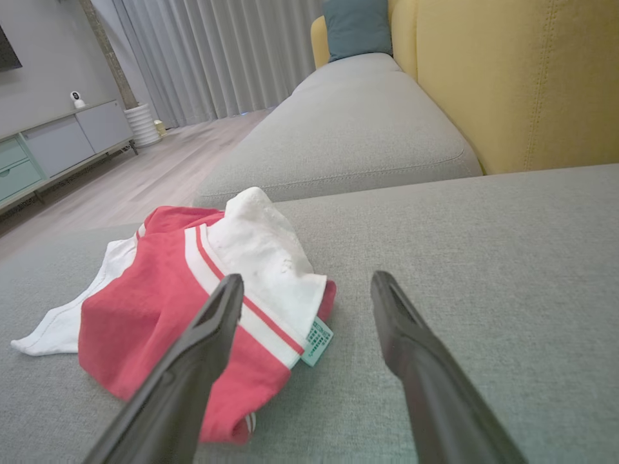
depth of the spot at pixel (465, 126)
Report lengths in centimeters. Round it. Around 68 cm.
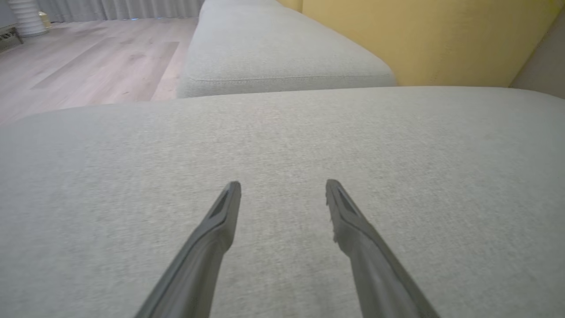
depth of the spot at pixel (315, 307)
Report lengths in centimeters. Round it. Around 11 cm.
